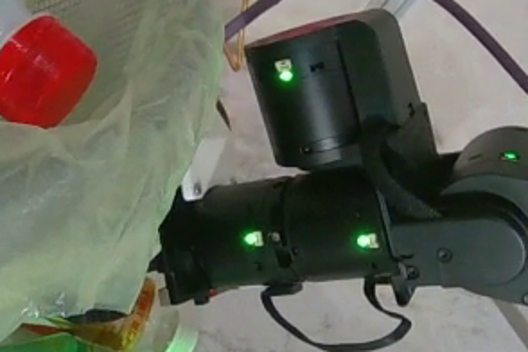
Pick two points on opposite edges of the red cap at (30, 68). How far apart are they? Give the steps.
Real span ≈ 2.4 cm
Edges: (2, 49), (77, 101)
Apparent span = sqrt((77 - 2)^2 + (101 - 49)^2) = 91 px
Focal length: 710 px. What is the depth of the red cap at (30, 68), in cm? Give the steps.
Depth = focal length * real span / apparent span = 710 * 2.4 / 91 = 18.7 cm
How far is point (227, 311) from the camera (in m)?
0.544
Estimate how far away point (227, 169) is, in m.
0.662
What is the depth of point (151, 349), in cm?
48.0
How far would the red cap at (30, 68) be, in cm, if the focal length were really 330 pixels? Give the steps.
Depth = focal length * real span / apparent span = 330 * 2.4 / 91 = 8.7 cm
